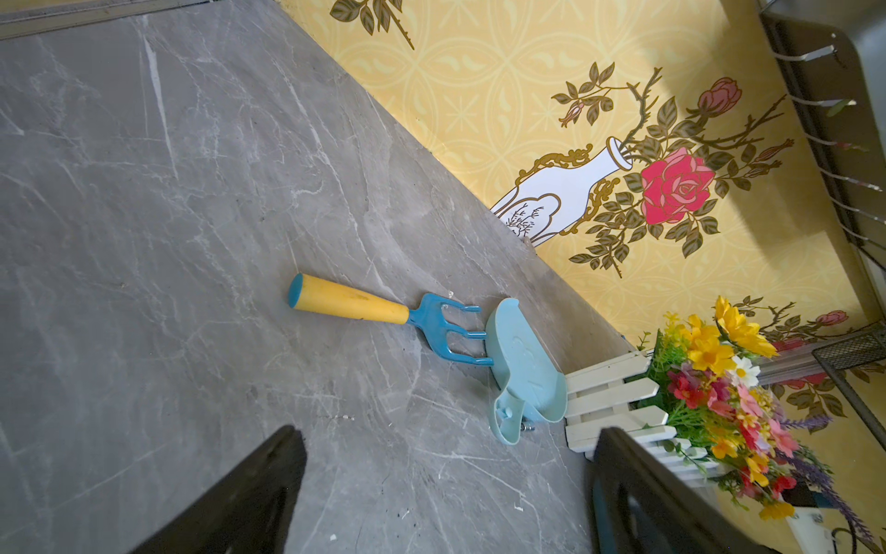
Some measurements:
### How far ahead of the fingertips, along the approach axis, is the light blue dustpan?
about 0.230 m

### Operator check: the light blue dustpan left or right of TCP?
right

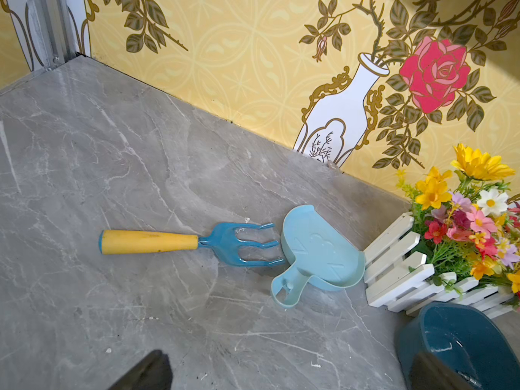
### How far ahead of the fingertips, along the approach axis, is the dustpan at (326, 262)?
about 0.272 m

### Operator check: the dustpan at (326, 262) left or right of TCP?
right

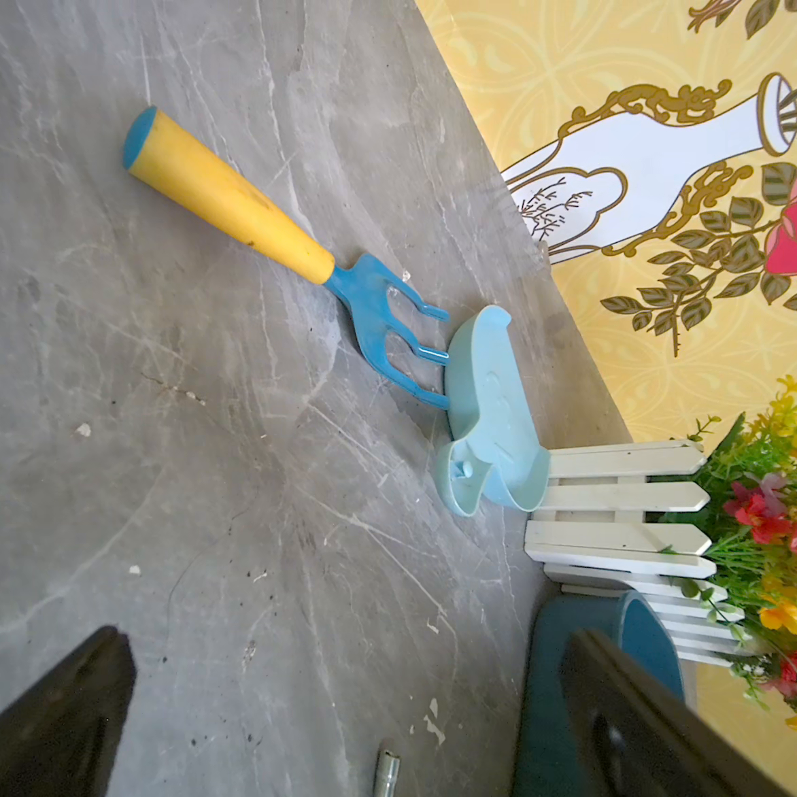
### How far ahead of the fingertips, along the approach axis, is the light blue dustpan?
about 0.253 m

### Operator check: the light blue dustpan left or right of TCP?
right

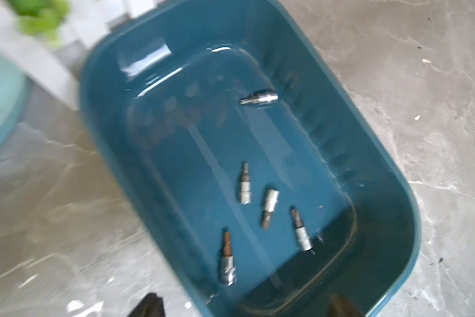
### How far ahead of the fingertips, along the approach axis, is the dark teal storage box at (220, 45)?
about 0.213 m

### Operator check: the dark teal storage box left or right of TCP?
left

